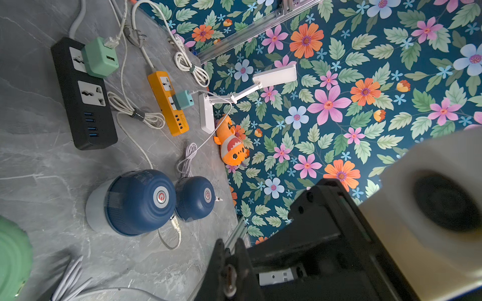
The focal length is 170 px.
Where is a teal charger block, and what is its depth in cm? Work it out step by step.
Position in the image: (101, 62)
Edge pixels: (85, 68), (113, 49)
Apparent size = √((113 - 85)² + (68 - 49)²) = 34 px
Physical size ≈ 5.2 cm
Depth = focal length · physical size / apparent size = 170 · 5.2 / 34 = 26.0 cm
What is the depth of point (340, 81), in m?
0.63
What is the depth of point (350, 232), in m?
0.10
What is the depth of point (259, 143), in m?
0.77
